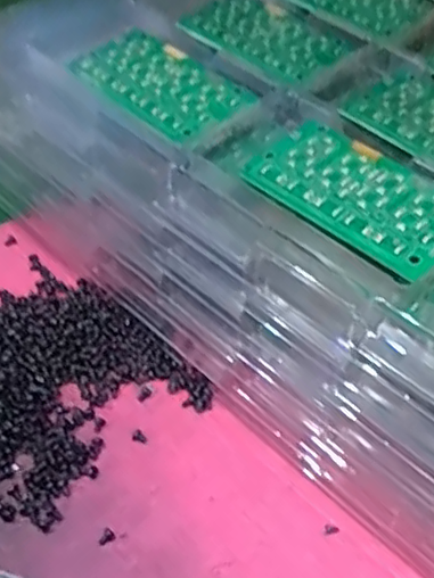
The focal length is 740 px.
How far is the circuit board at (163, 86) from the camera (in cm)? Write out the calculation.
Endpoints: (70, 64), (256, 101)
True size ≈ 8.9 cm
Size in the image = √((256 − 70)² + (101 − 64)²) = 190 px
Depth = focal length × true size / size in the image = 740 × 8.9 / 190 = 34.7 cm
